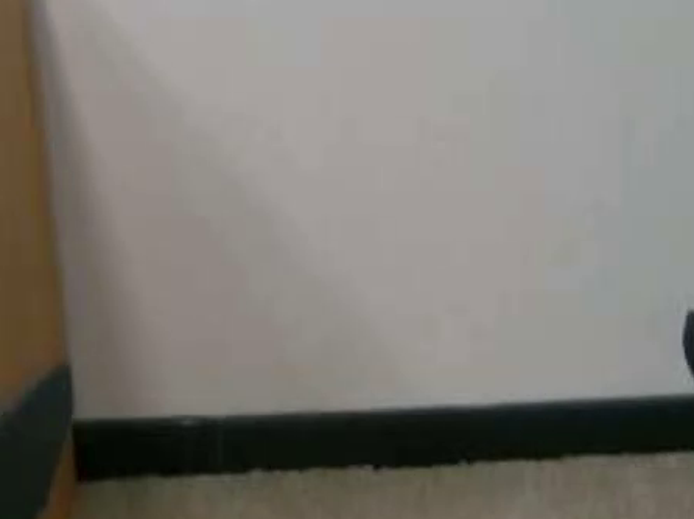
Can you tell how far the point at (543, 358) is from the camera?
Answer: 79.2 centimeters from the camera.
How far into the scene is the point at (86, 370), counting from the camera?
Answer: Somewhere near 78.1 centimeters.
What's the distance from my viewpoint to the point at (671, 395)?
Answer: It's 80.8 centimeters away.
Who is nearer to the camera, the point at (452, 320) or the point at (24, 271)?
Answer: Should be the point at (24, 271).
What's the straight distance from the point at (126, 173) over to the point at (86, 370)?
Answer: It comes to 16.8 centimeters.
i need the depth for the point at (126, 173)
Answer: The point at (126, 173) sits about 73.2 centimeters away.
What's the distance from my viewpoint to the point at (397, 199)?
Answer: Somewhere near 74.7 centimeters.
